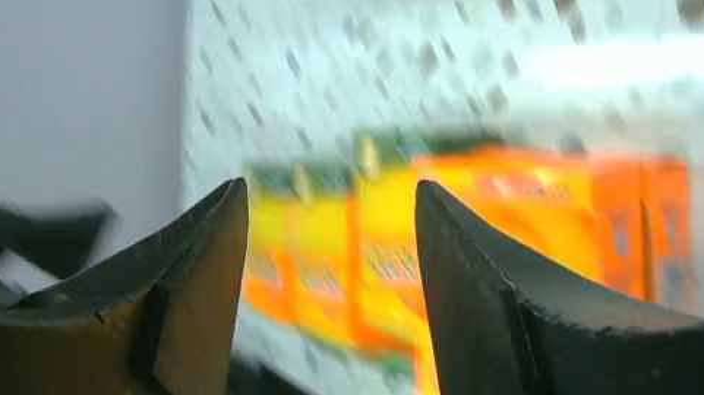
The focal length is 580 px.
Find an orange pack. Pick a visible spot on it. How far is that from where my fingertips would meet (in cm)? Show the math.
Where the fingertips would meet: pixel (329, 194), depth ~ 14.9 cm
Orange pack: pixel (270, 269), depth ~ 46.5 cm
Forward = object depth - fingertip depth = 46.5 - 14.9 = 31.6 cm
Right of the fingertips ~ -5.1 cm
Down from the fingertips ~ 9.9 cm
Total distance = sqrt(forward**2 + right**2 + down**2) = sqrt(31.6**2 + (-5.1)**2 + 9.9**2) = 33.5 cm
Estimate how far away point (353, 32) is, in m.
0.495
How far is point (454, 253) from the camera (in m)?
0.100
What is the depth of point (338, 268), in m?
0.393
